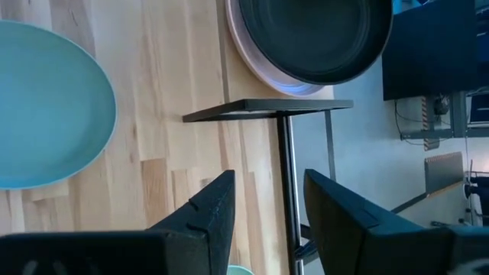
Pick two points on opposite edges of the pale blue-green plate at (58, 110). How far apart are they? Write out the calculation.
Physical size ≈ 17.5 cm
Edge pixels: (58, 35), (58, 180)
Apparent size = 180 − 35 = 145 px
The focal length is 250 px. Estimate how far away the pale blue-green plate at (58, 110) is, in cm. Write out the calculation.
Distance = focal length × physical size ÷ apparent size = 250 × 17.5 ÷ 145 = 30.2 cm
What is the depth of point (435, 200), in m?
3.120
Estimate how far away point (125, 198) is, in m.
0.349
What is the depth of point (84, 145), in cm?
31.8
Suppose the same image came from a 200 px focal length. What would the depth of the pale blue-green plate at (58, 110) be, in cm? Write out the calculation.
Distance = focal length × physical size ÷ apparent size = 200 × 17.5 ÷ 145 = 24.1 cm
